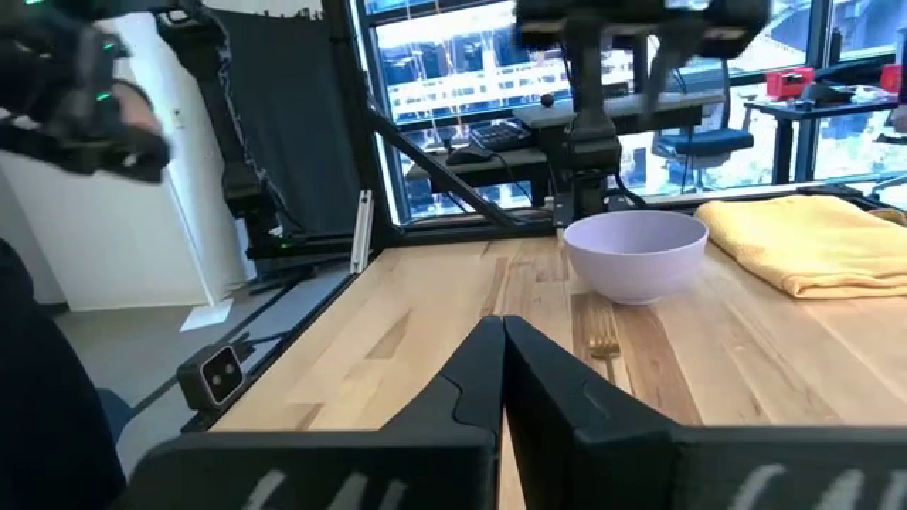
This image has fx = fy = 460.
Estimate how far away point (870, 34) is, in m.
3.036
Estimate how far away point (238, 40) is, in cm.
286.3
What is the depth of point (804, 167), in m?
3.198
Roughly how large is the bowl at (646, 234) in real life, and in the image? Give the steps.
True size ≈ 13.1 cm
Opposite edges: (570, 257), (703, 257)
Size in the image = 703 - 570 = 133 px
